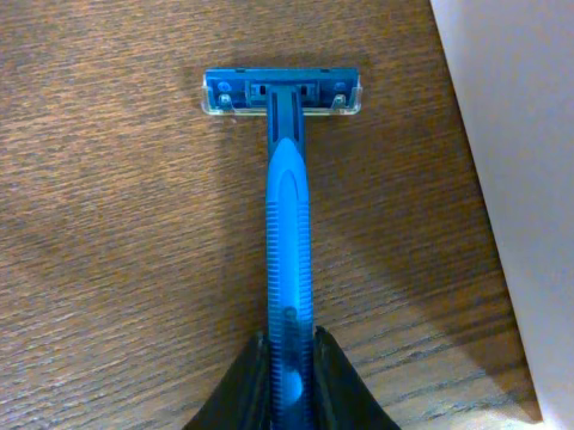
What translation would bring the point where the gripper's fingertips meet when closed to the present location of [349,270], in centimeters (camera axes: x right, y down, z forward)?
(1.7, -1.9, 1.3)

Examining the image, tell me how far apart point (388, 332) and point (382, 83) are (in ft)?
0.242

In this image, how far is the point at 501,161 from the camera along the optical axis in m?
0.103

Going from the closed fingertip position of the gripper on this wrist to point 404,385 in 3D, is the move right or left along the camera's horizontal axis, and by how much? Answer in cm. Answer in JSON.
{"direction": "right", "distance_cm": 3.1}

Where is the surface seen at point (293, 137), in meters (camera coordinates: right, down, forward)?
(0.002, -0.019, 0.096)

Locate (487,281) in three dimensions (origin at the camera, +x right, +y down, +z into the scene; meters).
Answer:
(0.058, 0.019, 0.110)

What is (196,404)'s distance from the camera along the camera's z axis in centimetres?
9.9

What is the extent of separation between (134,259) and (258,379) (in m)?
0.051

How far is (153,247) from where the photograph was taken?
105 mm

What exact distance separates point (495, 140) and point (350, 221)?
0.147 ft

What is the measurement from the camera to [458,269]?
4.35 inches

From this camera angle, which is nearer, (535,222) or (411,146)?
(535,222)

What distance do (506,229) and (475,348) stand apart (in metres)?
0.034

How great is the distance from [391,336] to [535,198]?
5.1cm

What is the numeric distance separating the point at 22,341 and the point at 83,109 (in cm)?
6.3

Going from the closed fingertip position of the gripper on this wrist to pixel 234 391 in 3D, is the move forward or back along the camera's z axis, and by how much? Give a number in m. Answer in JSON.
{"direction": "back", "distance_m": 0.029}

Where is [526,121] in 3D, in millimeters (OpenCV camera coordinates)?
(58, -23, 91)

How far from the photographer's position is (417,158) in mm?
115

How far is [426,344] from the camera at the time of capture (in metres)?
0.106

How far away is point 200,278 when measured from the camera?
104mm

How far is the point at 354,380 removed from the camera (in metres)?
0.068

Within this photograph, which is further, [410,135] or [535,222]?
[410,135]

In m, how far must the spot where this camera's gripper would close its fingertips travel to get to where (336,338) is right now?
0.016

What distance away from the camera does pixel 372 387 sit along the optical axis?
103 mm
